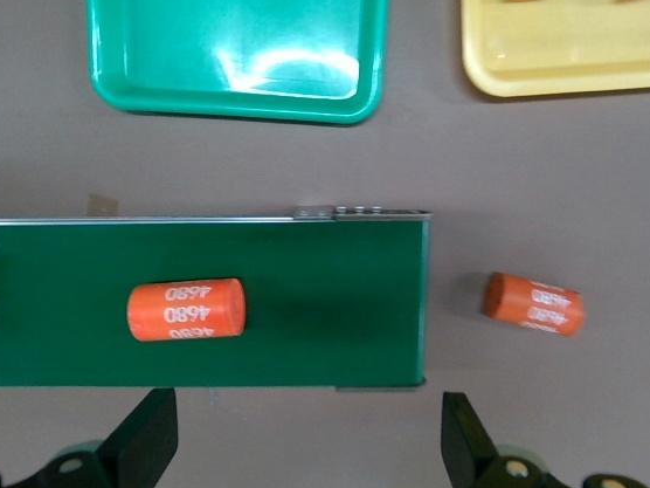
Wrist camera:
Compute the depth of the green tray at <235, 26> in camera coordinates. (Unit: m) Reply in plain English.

The range from the camera to the green tray at <235, 26> is 0.401 meters.

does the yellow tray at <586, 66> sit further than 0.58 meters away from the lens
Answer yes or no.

no

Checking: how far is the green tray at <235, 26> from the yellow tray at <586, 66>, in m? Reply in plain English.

distance from the green tray at <235, 26> to the yellow tray at <586, 66> is roughly 0.316 meters

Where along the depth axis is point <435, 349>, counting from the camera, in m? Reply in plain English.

The estimated depth of point <435, 349> from the camera is 0.464 meters.

